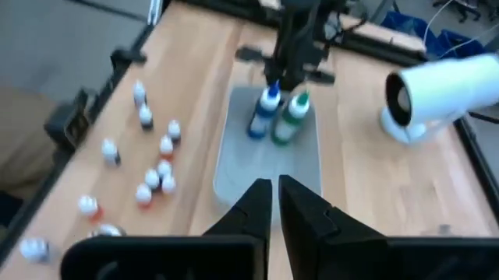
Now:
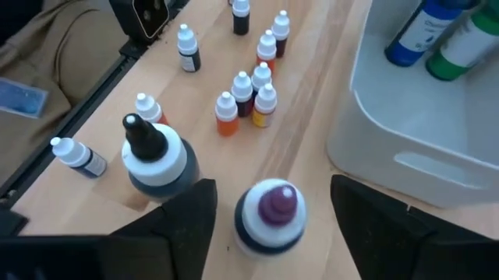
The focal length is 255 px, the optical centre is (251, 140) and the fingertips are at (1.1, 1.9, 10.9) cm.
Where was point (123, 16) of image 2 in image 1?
[54, 137]
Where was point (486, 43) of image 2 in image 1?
[292, 129]
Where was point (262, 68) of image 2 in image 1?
[164, 164]
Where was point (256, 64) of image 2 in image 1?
[160, 159]
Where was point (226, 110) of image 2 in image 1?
[143, 198]
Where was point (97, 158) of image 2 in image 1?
[53, 246]
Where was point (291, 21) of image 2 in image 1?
[181, 122]
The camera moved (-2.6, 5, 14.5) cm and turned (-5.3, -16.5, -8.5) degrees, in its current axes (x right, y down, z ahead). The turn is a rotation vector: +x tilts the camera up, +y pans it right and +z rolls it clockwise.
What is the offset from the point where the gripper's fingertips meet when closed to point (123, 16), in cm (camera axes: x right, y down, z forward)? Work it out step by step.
Same point in image 1: (54, 137)
Lens distortion: small
Corrected for the turn = (54, 137) rotated by (5.3, 16.5, 8.5) degrees = (154, 95)
Parallax in y = 95 - 16 = 79 px
Pixels from centre = 95 - 140 = -45 px
Depth = (focal length * move down - pixels from centre * move ahead) / parallax = (255 * 5 - (-45) * 14.5) / 79 = (1275 - (-652.5)) / 79 = 1927.5 / 79 = 24.4 cm
Right of the camera ~ -12.4 cm
Down from the camera ~ -12.1 cm
Offset = (right, down, depth) - fingertips = (-12.4, -12.1, 24.4) - (1.1, 1.9, 10.9) = (-13.5, -14.0, 13.5) cm
Between the fingers? no
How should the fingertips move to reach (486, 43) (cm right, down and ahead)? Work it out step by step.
Same point in image 1: (292, 129)
Lens distortion: small
Corrected for the turn = (292, 129) rotated by (5.3, 16.5, 8.5) degrees = (377, 116)
Parallax in x = 377 - 486 = -109 px
Pixels from centre = 377 - 251 = 126 px
Depth = (focal length * move right - pixels from centre * move ahead) / parallax = (255 * (-2.6) - 126 * 14.5) / (-109) = (-663 - 1827) / (-109) = -2490 / (-109) = 22.8 cm
Right of the camera ~ 21.2 cm
Down from the camera ~ -8.8 cm
Offset = (right, down, depth) - fingertips = (21.2, -8.8, 22.8) - (1.1, 1.9, 10.9) = (20.1, -10.7, 11.9) cm
Between the fingers? no
